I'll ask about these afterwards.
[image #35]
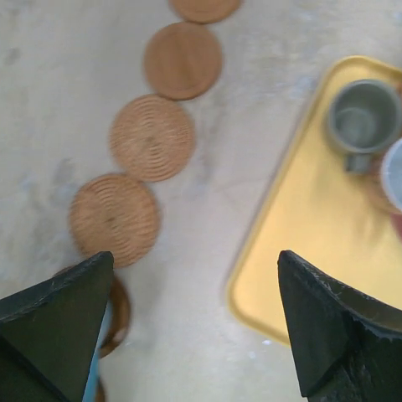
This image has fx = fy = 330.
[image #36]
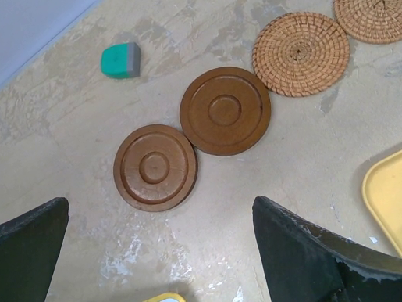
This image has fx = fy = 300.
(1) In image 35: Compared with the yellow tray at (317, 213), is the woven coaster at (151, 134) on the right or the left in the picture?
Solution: left
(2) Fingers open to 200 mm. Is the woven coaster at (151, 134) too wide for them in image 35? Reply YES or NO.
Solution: NO.
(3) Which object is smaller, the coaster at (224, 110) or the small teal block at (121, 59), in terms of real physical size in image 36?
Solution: small teal block
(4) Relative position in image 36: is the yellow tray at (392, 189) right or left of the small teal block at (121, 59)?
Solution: right
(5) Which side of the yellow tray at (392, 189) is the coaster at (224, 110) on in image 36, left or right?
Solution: left
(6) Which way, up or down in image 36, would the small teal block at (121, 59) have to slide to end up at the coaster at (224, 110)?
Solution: down
